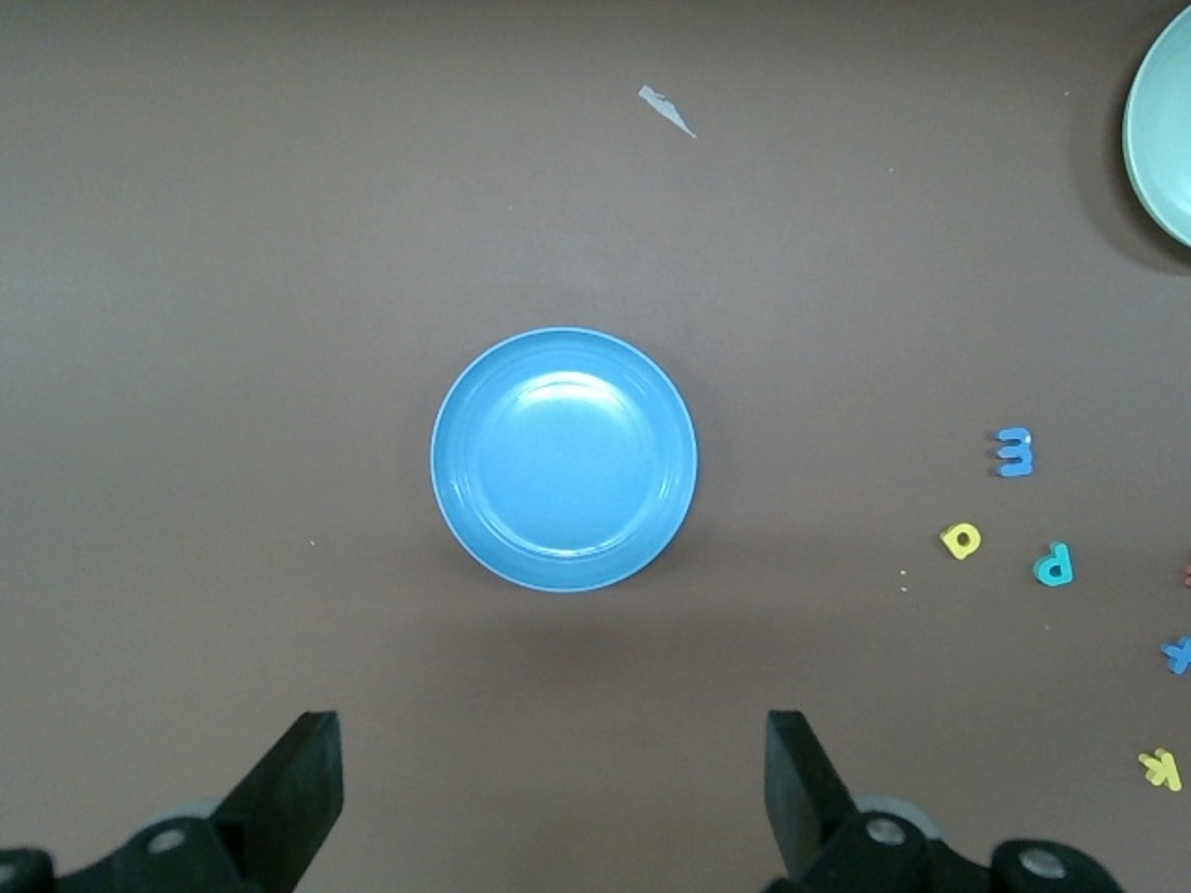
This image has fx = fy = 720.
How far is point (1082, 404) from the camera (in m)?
0.546
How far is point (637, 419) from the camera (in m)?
0.548
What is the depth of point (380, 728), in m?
0.581
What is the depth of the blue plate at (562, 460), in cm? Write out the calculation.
Physical size ≈ 19.8 cm
Opposite edges: (430, 460), (698, 460)
Size in pixels = 698 - 430 = 268 px
Depth = focal length * physical size / size in pixels = 720 * 19.8 / 268 = 53.2 cm
